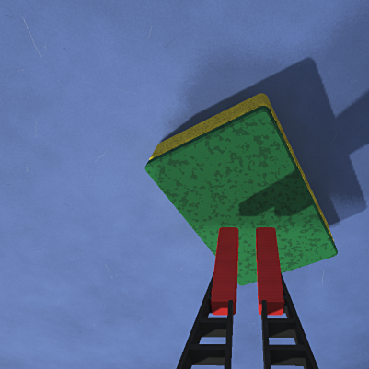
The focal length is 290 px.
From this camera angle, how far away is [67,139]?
0.168 m

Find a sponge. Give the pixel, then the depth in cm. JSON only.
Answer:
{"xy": [243, 186], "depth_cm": 13.6}

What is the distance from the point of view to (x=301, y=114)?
0.134 m

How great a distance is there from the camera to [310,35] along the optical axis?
114 mm

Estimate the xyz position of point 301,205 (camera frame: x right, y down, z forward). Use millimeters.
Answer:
(59, 11, 136)

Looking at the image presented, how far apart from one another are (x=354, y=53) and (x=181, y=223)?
0.443ft

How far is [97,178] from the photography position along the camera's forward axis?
0.181 m

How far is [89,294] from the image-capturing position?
24.8 centimetres

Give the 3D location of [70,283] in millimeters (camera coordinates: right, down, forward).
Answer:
(-81, 74, 243)

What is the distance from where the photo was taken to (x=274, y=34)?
0.384 feet

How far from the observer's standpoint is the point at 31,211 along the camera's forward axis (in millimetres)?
204

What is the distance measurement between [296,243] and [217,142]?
74mm

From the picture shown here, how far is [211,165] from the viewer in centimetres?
13.3
